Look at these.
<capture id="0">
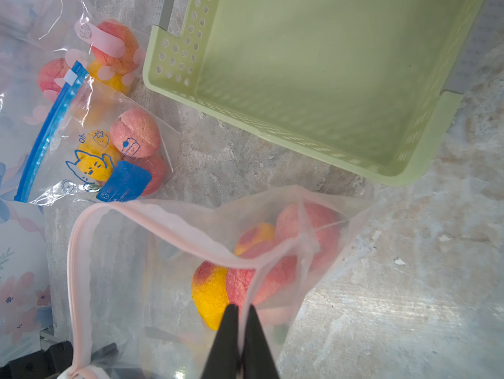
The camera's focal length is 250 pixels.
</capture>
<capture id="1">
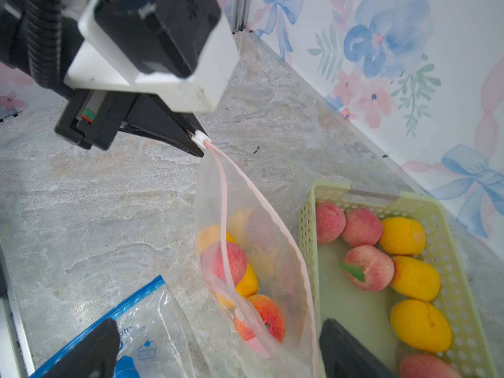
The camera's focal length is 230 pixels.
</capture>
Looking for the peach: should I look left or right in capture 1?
Right

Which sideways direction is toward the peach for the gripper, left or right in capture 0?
Left

